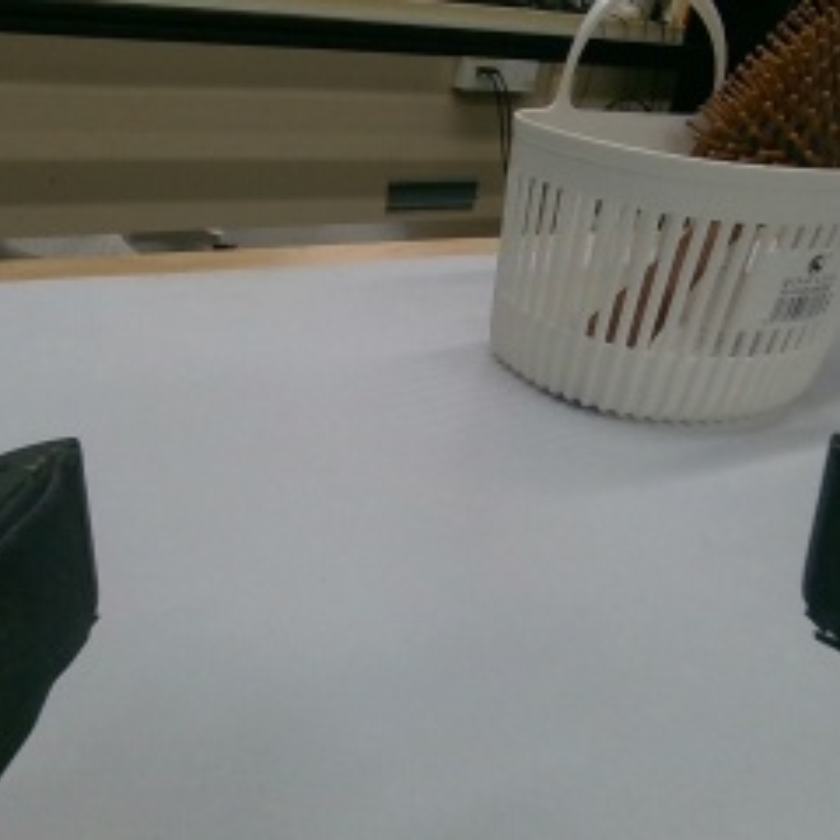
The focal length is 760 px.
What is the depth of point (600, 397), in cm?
29.9
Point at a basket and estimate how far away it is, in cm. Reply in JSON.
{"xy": [684, 260], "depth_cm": 26.4}
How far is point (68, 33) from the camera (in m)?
0.941
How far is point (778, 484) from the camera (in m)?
0.268
